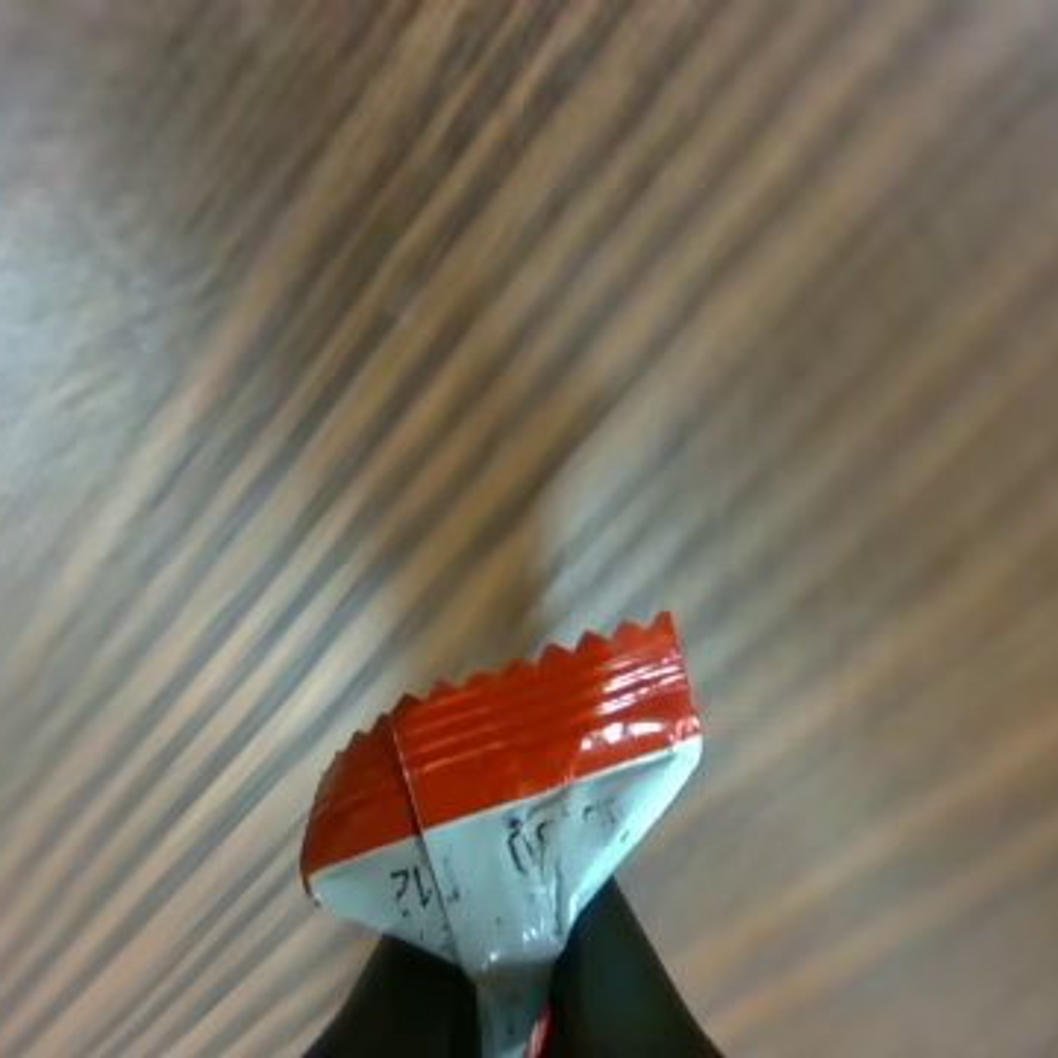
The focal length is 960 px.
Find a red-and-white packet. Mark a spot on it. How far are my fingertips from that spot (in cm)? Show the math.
Where the fingertips would meet: pixel (512, 876), depth ≈ 9.5 cm
Red-and-white packet: pixel (501, 792), depth ≈ 7.2 cm
Ahead = object depth - fingertip depth = 7.2 - 9.5 = -2.3 cm
Right of the fingertips ≈ -0.1 cm
Down from the fingertips ≈ -1.5 cm
Straight-line distance = sqrt(ahead^2 + right^2 + down^2) = sqrt((-2.3)^2 + (-0.1)^2 + (-1.5)^2) = 2.7 cm
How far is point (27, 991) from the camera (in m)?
0.129
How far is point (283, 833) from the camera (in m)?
0.114
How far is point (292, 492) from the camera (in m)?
0.084
